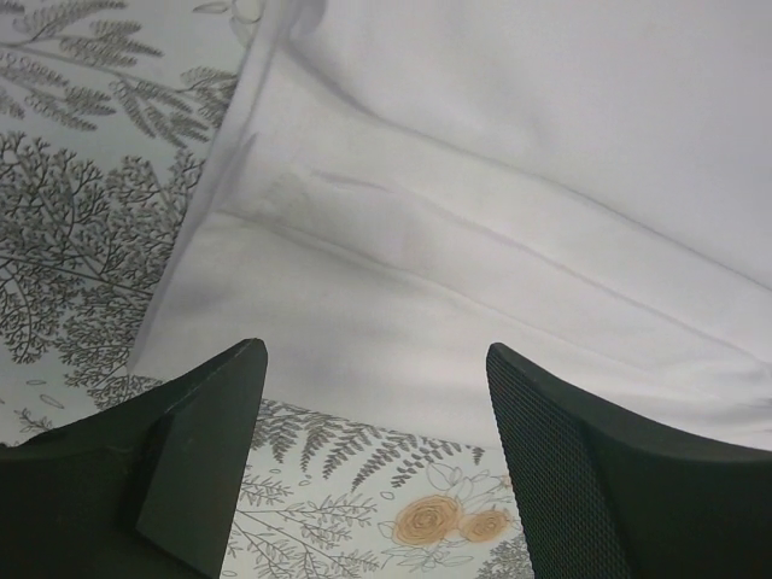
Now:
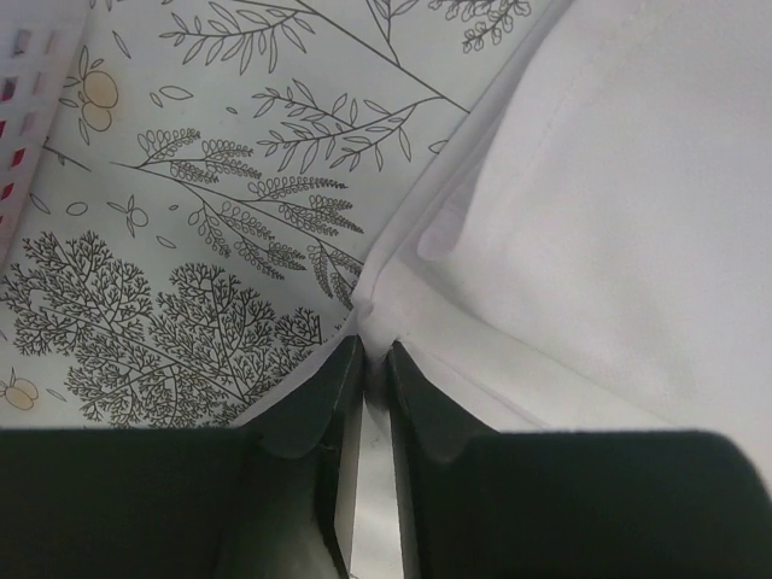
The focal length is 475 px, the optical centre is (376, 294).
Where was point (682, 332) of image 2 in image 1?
[480, 90]
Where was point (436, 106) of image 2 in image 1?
out of view
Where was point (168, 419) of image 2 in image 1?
[26, 328]
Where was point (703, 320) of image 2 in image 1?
[493, 74]
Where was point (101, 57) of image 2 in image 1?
out of view
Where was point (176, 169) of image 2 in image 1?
out of view
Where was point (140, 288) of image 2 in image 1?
out of view
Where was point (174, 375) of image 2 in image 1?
[14, 276]
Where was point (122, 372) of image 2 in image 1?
out of view
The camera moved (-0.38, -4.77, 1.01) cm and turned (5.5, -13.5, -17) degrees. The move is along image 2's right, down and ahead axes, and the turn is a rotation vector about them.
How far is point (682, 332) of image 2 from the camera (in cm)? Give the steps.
Same point in image 1: (480, 90)
Lens distortion: small
Corrected for the turn = (480, 90) rotated by (-5.5, 13.5, 17) degrees = (653, 183)
Parallax in y = 183 - 332 = -149 px
Pixels from centre = 183 - 294 = -111 px
Depth = (focal length · move down - pixels from centre · move ahead) / parallax = (475 · (-4.77) - (-111) · 1.01) / (-149) = (-2265.75 - (-112.11)) / (-149) = -2153.64 / (-149) = 14.5 cm
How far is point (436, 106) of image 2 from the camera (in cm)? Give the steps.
Same point in image 1: out of view, so can't triangulate
Depth ≈ 12.6 cm
